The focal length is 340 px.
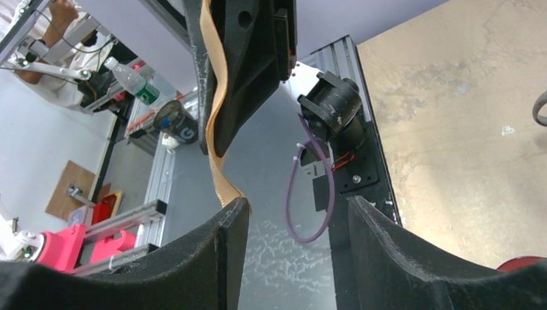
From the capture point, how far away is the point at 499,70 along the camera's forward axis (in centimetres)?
51.4

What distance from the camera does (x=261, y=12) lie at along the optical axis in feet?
0.691

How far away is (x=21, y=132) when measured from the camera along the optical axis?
8.122 feet

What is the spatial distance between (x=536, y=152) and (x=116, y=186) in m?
2.763

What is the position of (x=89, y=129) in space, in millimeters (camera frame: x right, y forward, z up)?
(-1539, 2970, 210)

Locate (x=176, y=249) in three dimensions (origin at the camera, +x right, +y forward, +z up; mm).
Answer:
(-25, 88, -24)

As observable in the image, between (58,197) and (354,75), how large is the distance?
2559 mm

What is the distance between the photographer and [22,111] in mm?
2534

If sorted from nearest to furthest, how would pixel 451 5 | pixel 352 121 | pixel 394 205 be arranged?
pixel 394 205
pixel 352 121
pixel 451 5

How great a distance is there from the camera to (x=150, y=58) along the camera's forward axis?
0.980m

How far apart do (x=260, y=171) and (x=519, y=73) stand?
47.9 centimetres

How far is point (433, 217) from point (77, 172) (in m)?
2.863

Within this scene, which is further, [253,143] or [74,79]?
[74,79]

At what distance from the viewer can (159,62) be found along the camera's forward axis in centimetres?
98.9

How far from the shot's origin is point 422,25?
661mm

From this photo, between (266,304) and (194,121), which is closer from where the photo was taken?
(266,304)

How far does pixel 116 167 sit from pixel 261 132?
96.74 inches

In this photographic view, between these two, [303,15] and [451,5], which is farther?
[303,15]

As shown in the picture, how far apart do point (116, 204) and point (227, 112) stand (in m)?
2.610

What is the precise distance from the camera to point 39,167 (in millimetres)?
2495

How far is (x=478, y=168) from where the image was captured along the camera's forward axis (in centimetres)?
45.4

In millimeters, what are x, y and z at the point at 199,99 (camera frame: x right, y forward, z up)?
(-44, 208, 33)

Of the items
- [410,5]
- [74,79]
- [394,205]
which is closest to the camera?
[394,205]
